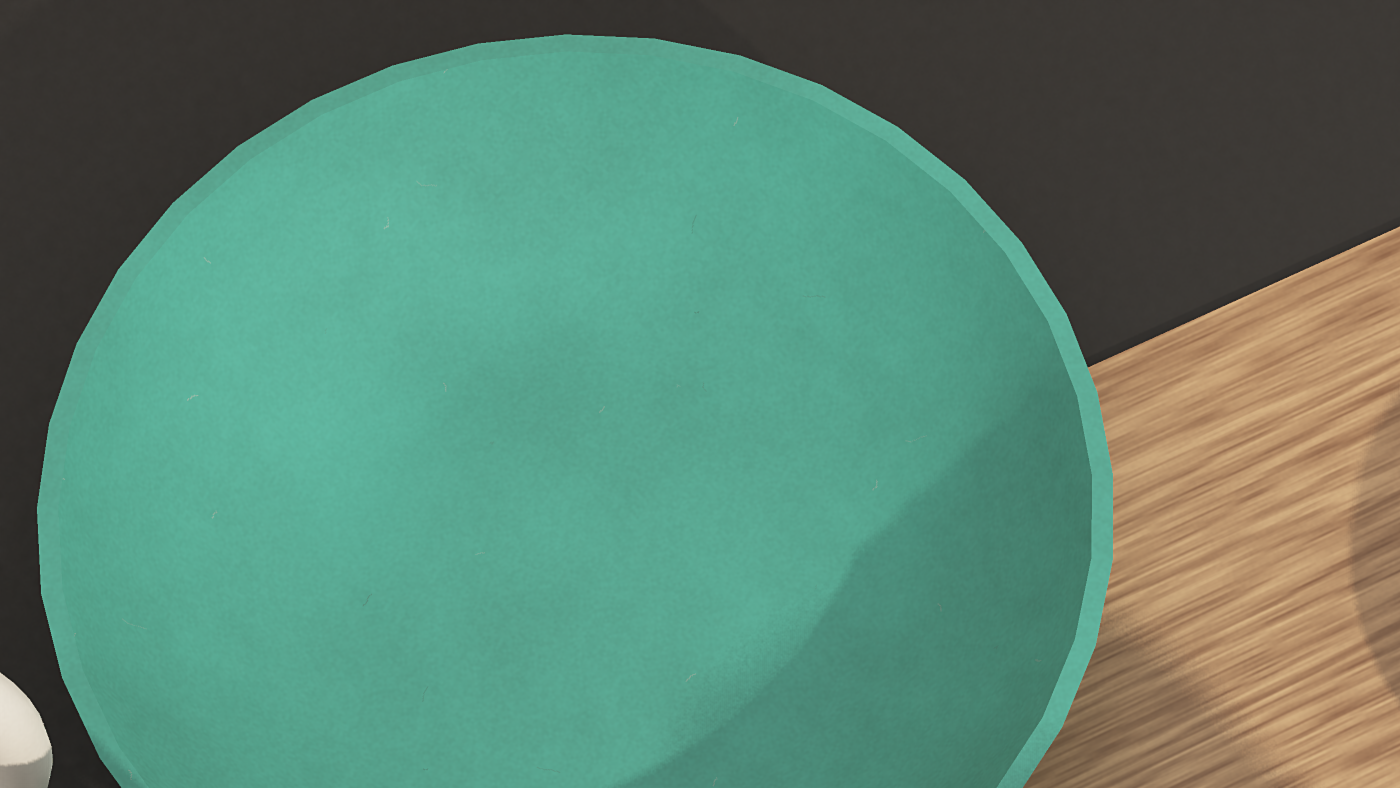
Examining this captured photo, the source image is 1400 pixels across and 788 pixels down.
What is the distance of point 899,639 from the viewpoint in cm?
56.1

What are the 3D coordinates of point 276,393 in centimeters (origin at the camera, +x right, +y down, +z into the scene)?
(-6.3, 0.0, 57.6)

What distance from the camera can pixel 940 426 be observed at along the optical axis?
571mm

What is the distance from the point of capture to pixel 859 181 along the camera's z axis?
0.576 m

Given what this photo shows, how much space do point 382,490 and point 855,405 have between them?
2.84 inches

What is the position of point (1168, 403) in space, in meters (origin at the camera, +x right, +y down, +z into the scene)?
(0.071, 0.001, 0.587)

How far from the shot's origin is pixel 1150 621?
0.570 meters

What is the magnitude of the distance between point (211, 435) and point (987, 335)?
4.55 inches

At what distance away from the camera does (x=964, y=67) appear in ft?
2.020

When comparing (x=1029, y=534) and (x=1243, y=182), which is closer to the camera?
(x=1029, y=534)

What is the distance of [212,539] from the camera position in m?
0.564

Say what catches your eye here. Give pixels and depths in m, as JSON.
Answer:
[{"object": "bowl", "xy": [576, 448], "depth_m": 0.579}]

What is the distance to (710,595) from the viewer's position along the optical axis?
568 mm

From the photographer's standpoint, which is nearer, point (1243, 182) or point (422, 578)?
point (422, 578)

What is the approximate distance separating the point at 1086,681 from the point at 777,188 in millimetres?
88

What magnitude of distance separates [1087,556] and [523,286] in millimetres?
102

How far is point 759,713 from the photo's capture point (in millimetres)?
559
